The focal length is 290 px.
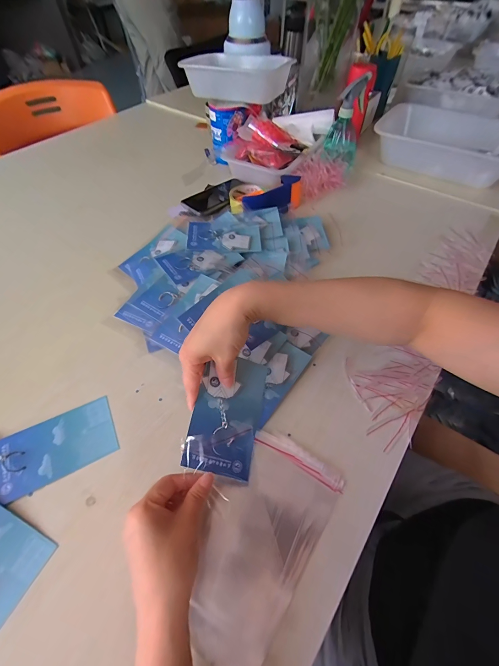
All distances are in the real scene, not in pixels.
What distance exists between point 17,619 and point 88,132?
1.183 meters

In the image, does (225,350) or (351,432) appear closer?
(225,350)

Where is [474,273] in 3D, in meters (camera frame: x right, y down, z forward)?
(0.411, -0.109, 0.523)

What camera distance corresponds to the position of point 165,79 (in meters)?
1.705

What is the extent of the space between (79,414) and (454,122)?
1.169 meters

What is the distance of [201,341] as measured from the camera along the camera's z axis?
0.285 meters

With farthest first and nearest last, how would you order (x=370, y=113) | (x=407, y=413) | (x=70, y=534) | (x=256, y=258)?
(x=370, y=113), (x=256, y=258), (x=407, y=413), (x=70, y=534)

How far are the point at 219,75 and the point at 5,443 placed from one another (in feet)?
2.651

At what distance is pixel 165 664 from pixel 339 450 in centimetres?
24.6

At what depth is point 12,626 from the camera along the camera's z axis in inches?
10.36

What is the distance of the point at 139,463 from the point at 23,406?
188mm

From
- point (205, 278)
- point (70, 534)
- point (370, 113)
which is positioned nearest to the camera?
point (70, 534)

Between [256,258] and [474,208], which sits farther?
[474,208]

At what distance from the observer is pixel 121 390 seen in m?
0.399

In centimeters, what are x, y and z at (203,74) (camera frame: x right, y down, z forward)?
(-10.6, -59.4, 65.8)

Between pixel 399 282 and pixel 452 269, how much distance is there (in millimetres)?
322

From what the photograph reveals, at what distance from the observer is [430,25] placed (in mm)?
1391

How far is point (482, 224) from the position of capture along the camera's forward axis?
60.1cm

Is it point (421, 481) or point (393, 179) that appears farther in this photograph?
point (393, 179)

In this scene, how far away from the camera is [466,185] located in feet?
2.302

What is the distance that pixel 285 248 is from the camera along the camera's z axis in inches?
20.77

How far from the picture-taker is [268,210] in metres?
0.589

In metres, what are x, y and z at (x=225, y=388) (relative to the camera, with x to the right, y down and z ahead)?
(-0.029, 0.065, 0.335)
